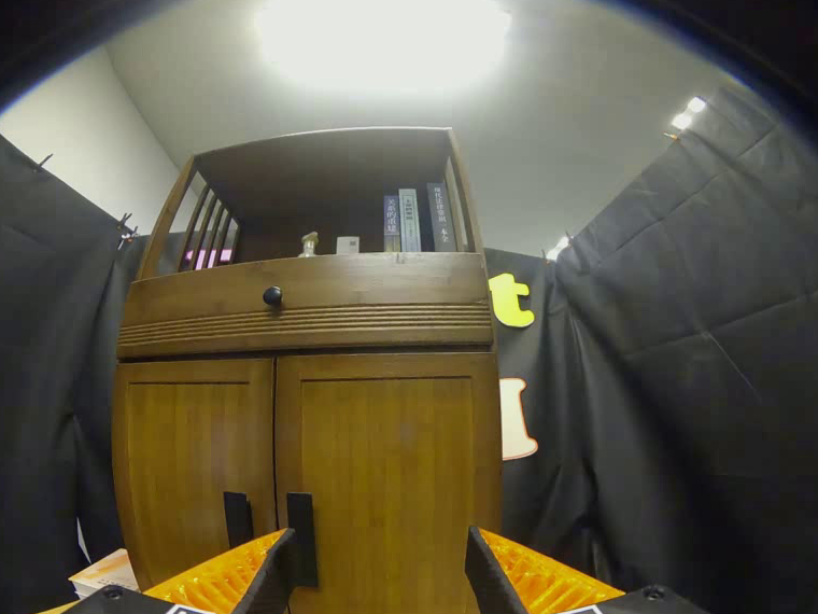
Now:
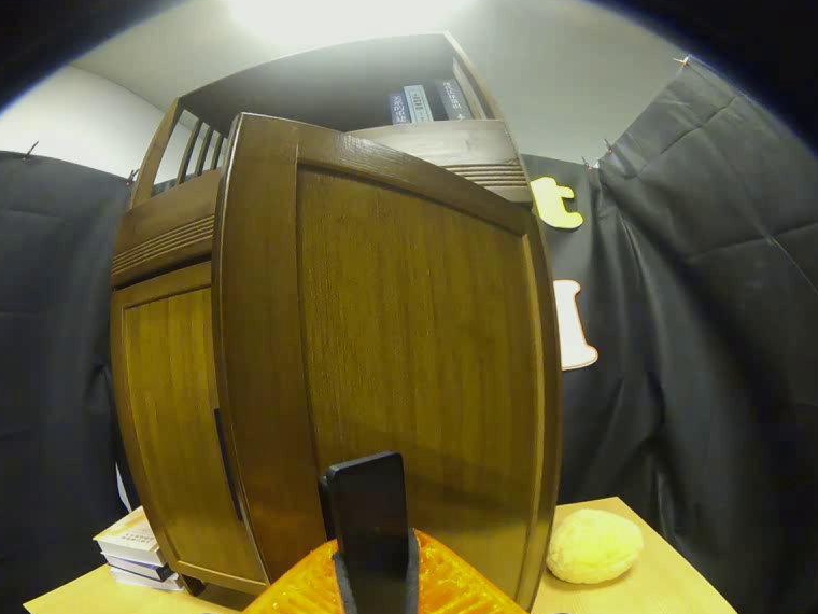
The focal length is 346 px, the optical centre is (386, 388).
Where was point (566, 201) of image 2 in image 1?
[521, 299]
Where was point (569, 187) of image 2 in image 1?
[526, 284]
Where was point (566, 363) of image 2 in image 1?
[507, 454]
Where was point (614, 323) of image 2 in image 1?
[554, 416]
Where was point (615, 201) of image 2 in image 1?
[566, 298]
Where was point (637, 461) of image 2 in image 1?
[575, 534]
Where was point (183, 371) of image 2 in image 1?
[187, 453]
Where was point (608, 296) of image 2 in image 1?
[551, 391]
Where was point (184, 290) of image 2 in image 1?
[193, 381]
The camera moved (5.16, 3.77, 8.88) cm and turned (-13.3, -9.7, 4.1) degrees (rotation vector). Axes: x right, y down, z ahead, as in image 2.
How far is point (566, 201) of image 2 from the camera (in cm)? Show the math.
In image 1: (521, 299)
Lens distortion: too large to triangulate
Depth by eye ≈ 93.9 cm
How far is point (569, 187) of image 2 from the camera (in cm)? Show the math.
In image 1: (526, 284)
Lens distortion: too large to triangulate
Depth by eye ≈ 94.1 cm
